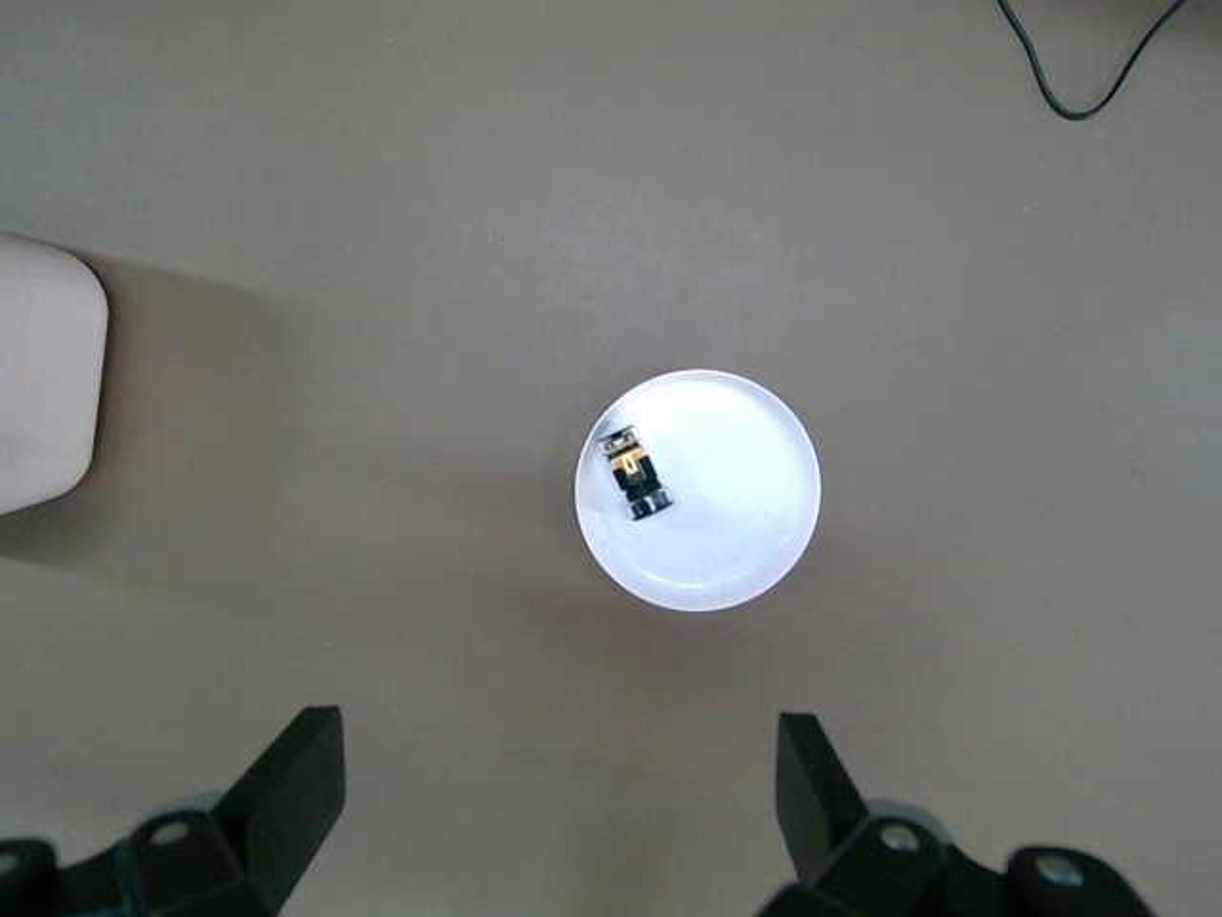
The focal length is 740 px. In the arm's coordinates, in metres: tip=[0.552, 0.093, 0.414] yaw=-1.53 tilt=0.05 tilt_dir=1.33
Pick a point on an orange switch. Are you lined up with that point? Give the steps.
Orange switch: pixel (638, 476)
Where the gripper would land: (621, 489)
Offset right in the picture ≈ 0.012 m
Offset up in the picture ≈ 0.010 m
Picture right, in the arm's axes = (cos(yaw), sin(yaw)) = (cos(-1.53), sin(-1.53)) = (0.041, -0.999)
Picture up, in the arm's axes = (-sin(yaw), cos(yaw)) = (0.999, 0.041)
Move = offset right * picture right + offset up * picture up = 0.012 * (0.041, -0.999) + 0.010 * (0.999, 0.041) = (0.010, -0.012) m
New position = tip + move = (0.552, 0.093) + (0.010, -0.012) = (0.562, 0.081) m
Distance to move = sqrt(0.010^2 + (-0.012)^2) = 0.016 m
Lined up (within 0.02 m)? 0.016 < 0.02, so yes
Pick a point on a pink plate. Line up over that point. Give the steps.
Pink plate: pixel (753, 533)
Where the gripper would land: (621, 489)
Offset right in the picture ≈ 0.100 m
Offset up in the picture ≈ -0.041 m
Picture right, in the arm's axes = (cos(yaw), sin(yaw)) = (cos(-1.53), sin(-1.53)) = (0.041, -0.999)
Picture up, in the arm's axes = (-sin(yaw), cos(yaw)) = (0.999, 0.041)
Move = offset right * picture right + offset up * picture up = 0.100 * (0.041, -0.999) + (-0.041) * (0.999, 0.041) = (-0.037, -0.102) m
New position = tip + move = (0.552, 0.093) + (-0.037, -0.102) = (0.515, -0.009) m
Distance to move = sqrt((-0.037)^2 + (-0.102)^2) = 0.109 m
Lined up to begin with (within 0.02 m)? 0.109 >= 0.02, so no
